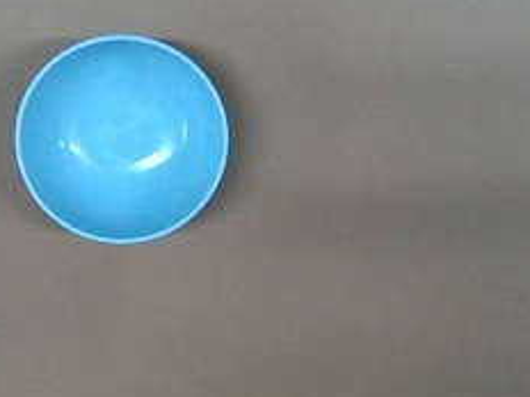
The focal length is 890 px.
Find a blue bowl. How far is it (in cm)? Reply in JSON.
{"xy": [119, 119], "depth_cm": 60.2}
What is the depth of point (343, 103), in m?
0.610
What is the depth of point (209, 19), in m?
0.603
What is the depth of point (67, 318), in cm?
64.2
